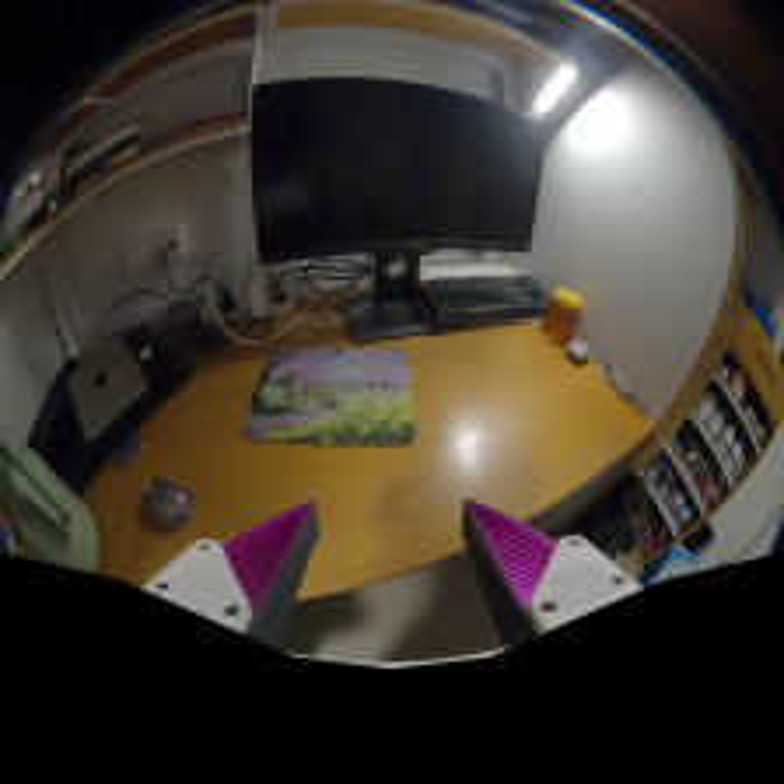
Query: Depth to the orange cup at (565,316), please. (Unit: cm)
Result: 60.7 cm
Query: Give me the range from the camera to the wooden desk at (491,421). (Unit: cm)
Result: 47.7 cm
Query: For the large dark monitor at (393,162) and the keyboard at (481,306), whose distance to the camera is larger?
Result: The keyboard
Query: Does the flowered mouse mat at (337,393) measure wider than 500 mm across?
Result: Nope
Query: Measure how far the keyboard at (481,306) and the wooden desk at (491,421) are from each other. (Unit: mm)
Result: 288 mm
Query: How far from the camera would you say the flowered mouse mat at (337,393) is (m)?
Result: 0.494 m
